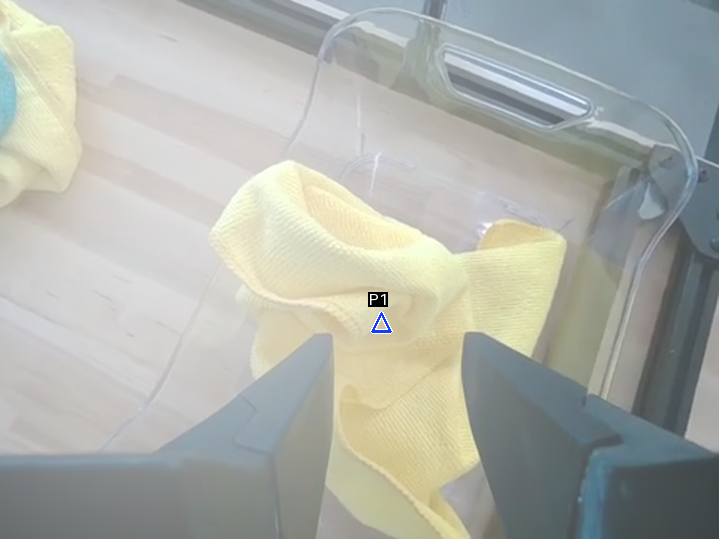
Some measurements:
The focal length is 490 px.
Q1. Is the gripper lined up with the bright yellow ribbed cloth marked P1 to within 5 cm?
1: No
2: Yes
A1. 2

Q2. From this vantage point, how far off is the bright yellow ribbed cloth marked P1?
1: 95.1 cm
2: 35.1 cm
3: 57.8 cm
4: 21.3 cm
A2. 4

